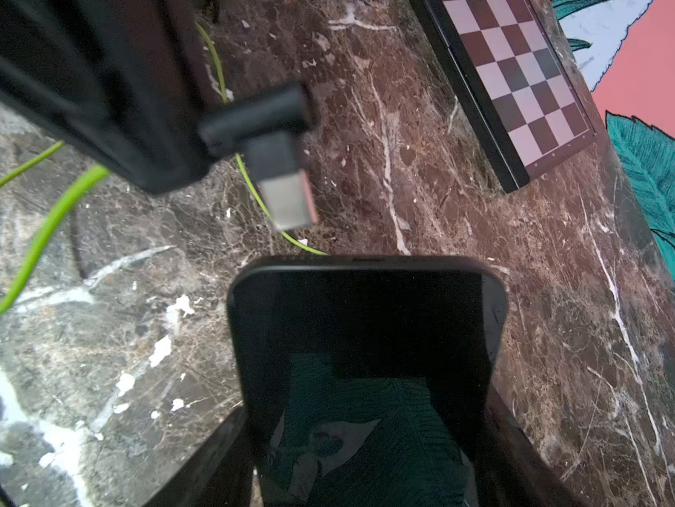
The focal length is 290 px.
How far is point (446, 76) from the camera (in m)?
0.287
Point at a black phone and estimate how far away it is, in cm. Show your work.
Location: (367, 332)
Opposite edges: (239, 381), (490, 381)
Size in the image = 490 - 239 = 251 px
Real size ≈ 6.6 cm
Distance from the camera = focal length · real size / size in the image = 290 · 6.6 / 251 = 7.6 cm
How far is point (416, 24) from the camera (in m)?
0.284
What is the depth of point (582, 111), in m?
0.317
